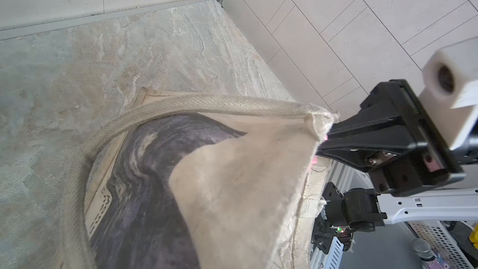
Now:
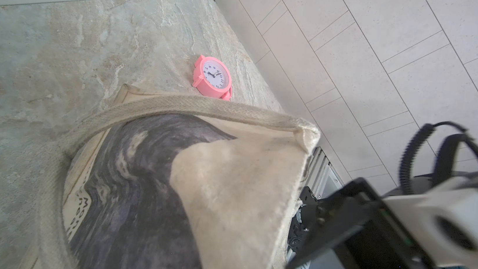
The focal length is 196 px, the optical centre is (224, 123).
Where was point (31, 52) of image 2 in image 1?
[61, 70]
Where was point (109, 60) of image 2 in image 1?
[127, 70]
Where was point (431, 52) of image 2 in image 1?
[457, 26]
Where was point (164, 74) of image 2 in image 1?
[177, 80]
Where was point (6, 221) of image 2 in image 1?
[45, 217]
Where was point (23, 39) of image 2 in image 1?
[54, 59]
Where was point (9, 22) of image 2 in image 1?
[43, 46]
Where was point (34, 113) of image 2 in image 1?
[64, 122]
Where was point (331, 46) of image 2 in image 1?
[343, 35]
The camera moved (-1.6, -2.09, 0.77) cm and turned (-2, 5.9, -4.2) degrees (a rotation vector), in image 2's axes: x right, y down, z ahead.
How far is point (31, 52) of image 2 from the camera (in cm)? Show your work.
Same point in image 1: (61, 70)
Lens distortion: small
Without the rotation = (61, 70) rotated by (2, -5.9, 4.2) degrees = (26, 43)
Parallax in y = 43 - 52 = -9 px, too small to triangulate
Estimated depth ≈ 33.5 cm
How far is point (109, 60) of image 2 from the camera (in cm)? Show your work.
Same point in image 1: (127, 70)
Lens distortion: small
Without the rotation = (127, 70) rotated by (2, -5.9, 4.2) degrees = (104, 51)
Parallax in y = 51 - 60 = -9 px, too small to triangulate
Estimated depth ≈ 41.1 cm
